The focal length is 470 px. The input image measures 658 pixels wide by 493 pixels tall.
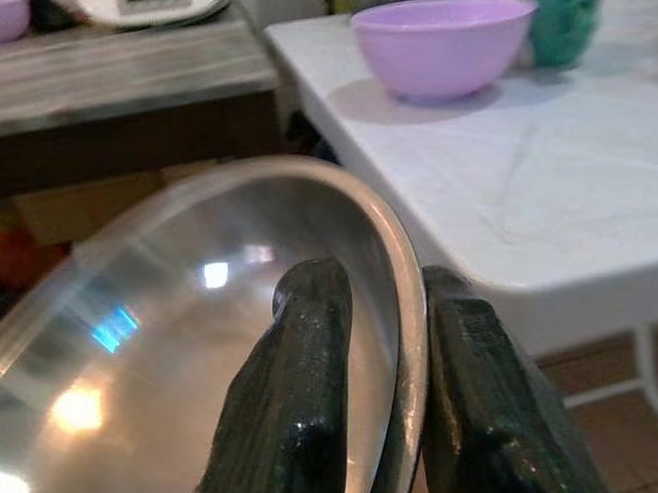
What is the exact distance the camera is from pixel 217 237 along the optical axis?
173 millimetres

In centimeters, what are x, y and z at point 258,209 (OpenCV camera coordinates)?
(-2.4, -1.3, 16.5)

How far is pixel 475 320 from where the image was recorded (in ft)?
0.24

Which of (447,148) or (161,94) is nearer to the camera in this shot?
(447,148)

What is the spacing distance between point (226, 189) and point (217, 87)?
411mm

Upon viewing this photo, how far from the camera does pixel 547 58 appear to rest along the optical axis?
43.0 cm

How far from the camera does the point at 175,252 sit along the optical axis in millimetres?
176

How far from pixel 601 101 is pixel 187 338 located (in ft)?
1.14

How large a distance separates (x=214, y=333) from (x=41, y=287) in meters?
0.07

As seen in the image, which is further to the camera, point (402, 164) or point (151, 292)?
point (402, 164)

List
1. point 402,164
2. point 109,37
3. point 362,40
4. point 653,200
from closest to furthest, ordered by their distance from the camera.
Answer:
1. point 653,200
2. point 402,164
3. point 362,40
4. point 109,37

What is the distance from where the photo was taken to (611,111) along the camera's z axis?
0.34 meters

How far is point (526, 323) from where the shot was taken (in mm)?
211

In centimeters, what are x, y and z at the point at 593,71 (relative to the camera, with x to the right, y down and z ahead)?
(22.7, -15.0, 40.9)

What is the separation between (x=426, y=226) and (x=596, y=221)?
0.273ft

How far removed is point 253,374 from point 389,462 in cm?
2.3

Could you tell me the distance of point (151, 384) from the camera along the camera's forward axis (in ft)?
0.55

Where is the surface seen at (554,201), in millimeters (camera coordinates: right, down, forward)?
(121, -24, 255)

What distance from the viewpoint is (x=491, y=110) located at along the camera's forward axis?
14.48 inches

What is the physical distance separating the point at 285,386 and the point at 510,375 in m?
0.03

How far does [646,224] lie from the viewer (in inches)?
9.05

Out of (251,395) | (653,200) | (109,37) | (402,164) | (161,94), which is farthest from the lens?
(109,37)
